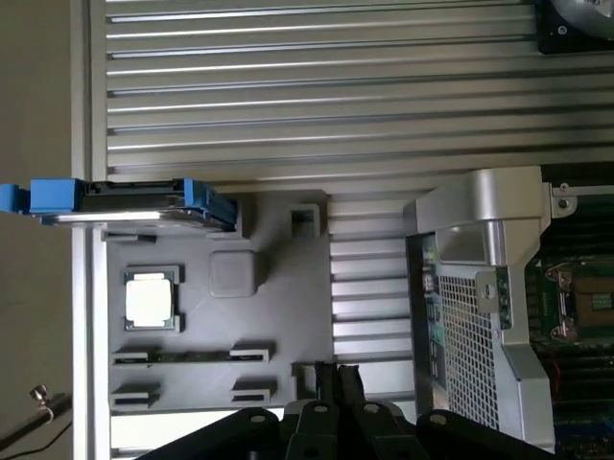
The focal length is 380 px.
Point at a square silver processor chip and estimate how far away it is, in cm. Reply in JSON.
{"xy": [148, 289], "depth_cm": 35.2}
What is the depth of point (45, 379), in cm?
117.7
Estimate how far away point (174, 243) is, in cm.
36.9
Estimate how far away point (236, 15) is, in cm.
39.3
